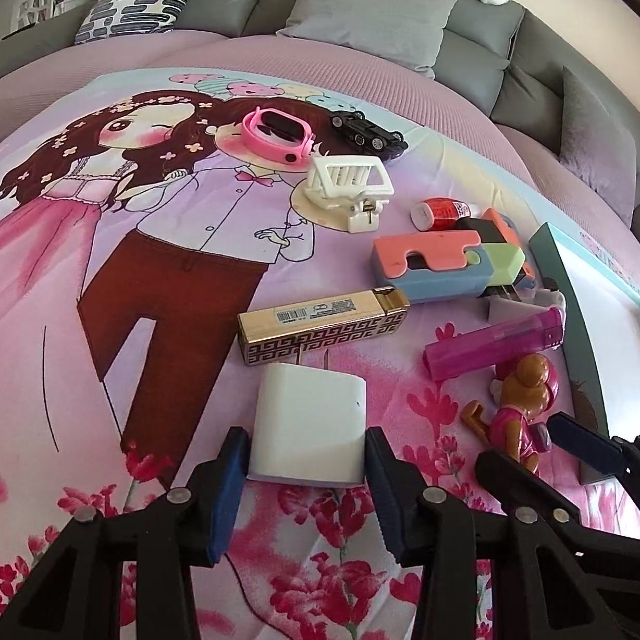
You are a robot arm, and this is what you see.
What would you say the width of the white block near (308, 433) is? I need it in cm. Close to 3.9 centimeters.
Camera distance of the black toy car near (369, 137)? I need it in cm. That's 21.2 centimeters.
Is the pink watch near (265, 125) or is the white block near (308, 433) the farther one from the camera? The pink watch is further away.
Report the point-to-point distance between the white block near (308, 433) and the pink watch near (265, 125). I need it in cm. Approximately 24.7 centimeters.
